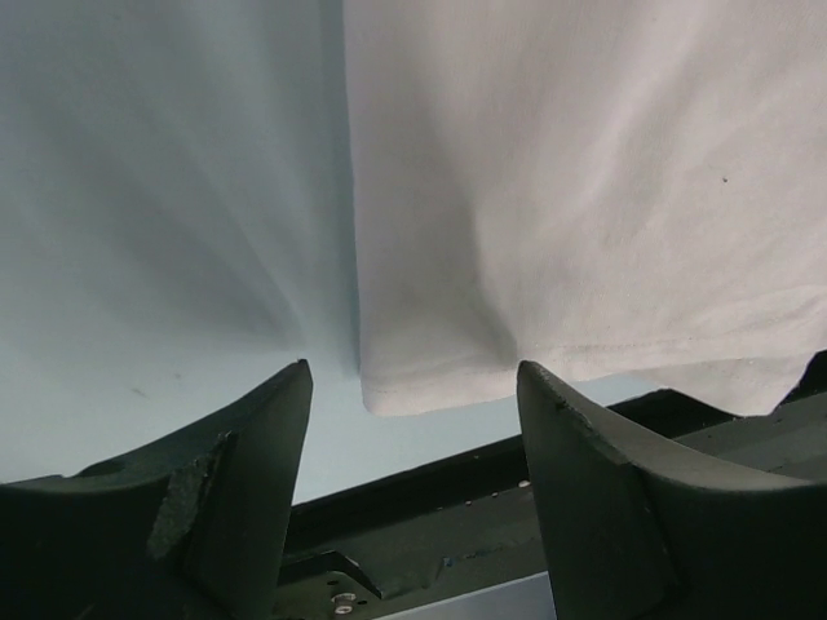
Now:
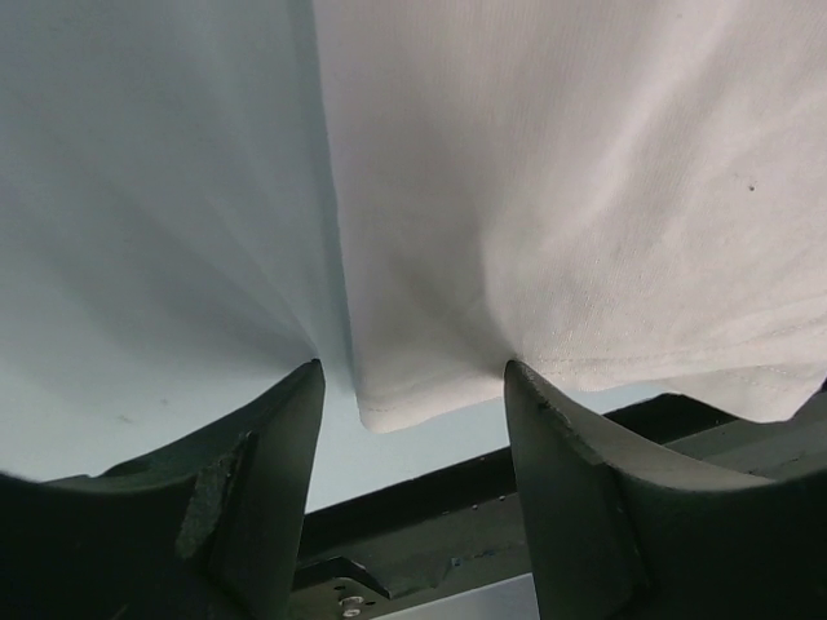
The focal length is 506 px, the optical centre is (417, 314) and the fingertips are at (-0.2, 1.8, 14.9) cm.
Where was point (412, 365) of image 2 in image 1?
[412, 347]
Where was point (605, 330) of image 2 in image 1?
[596, 316]
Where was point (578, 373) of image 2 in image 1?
[571, 361]
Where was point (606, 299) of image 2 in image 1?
[597, 285]
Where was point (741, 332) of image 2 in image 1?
[722, 322]
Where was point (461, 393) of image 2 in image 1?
[458, 388]
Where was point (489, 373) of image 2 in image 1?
[486, 369]
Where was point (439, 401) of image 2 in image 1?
[438, 393]
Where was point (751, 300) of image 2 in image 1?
[729, 288]
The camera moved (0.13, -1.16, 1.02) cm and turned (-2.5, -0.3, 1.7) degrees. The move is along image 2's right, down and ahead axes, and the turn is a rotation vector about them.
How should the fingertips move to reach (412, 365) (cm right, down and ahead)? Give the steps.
In image 1: (412, 347)
Lens distortion: small
Corrected for the turn = (412, 347) rotated by (2.5, 0.3, -1.7) degrees = (415, 325)
Shift in y = 325 - 365 = -40 px
Pixels from centre = 325 - 314 = 11 px
Depth = (focal length × move down - pixels from centre × move ahead) / shift = (506 × (-1.16) - 11 × 1.02) / (-40) = (-586.96 - 11.22) / (-40) = -598.18 / (-40) = 15.0 cm
Right of the camera = (x - centre x) × depth / focal length = (412 - 417) × 15.0 / 506 = -0.1 cm
Down from the camera = (y - centre y) × depth / focal length = (365 - 314) × 15.0 / 506 = 1.5 cm
Offset = (right, down, depth) - fingertips = (-0.1, 1.5, 15.0) - (-0.2, 1.8, 14.9) = (0.1, -0.3, 0.1) cm
Between the fingers? yes
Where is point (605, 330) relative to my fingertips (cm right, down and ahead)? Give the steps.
In image 1: (596, 316)
Lens distortion: small
Corrected for the turn = (596, 316) rotated by (2.5, 0.3, -1.7) degrees = (599, 289)
Shift in y = 289 - 330 = -41 px
Pixels from centre = 289 - 314 = -25 px
Depth = (focal length × move down - pixels from centre × move ahead) / shift = (506 × (-1.16) - (-25) × 1.02) / (-41) = (-586.96 - (-25.5)) / (-41) = -561.46 / (-41) = 13.7 cm
Right of the camera = (x - centre x) × depth / focal length = (605 - 417) × 13.7 / 506 = 5.1 cm
Down from the camera = (y - centre y) × depth / focal length = (330 - 314) × 13.7 / 506 = 0.4 cm
Offset = (right, down, depth) - fingertips = (5.1, 0.4, 13.7) - (-0.2, 1.8, 14.9) = (5.3, -1.4, -1.2) cm
Between the fingers? no
